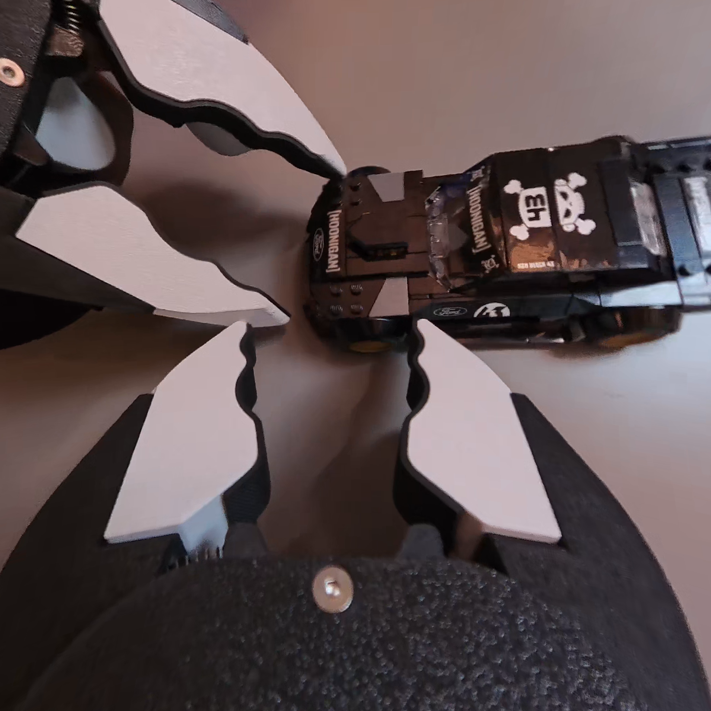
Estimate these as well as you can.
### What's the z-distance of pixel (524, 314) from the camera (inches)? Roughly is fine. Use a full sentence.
The distance from the camera to pixel (524, 314) is 5 inches.

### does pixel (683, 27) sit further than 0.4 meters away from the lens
No.

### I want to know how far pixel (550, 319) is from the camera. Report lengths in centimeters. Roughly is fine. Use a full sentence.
In camera coordinates, pixel (550, 319) has a depth of 14 centimeters.

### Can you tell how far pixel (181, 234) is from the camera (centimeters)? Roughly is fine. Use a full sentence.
In camera coordinates, pixel (181, 234) has a depth of 19 centimeters.

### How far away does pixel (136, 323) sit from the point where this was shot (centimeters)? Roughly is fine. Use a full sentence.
Seen from the camera, pixel (136, 323) lies at a depth of 18 centimeters.

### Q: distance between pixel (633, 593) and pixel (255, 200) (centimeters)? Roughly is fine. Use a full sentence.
Between pixel (633, 593) and pixel (255, 200), the distance is 20 centimeters.

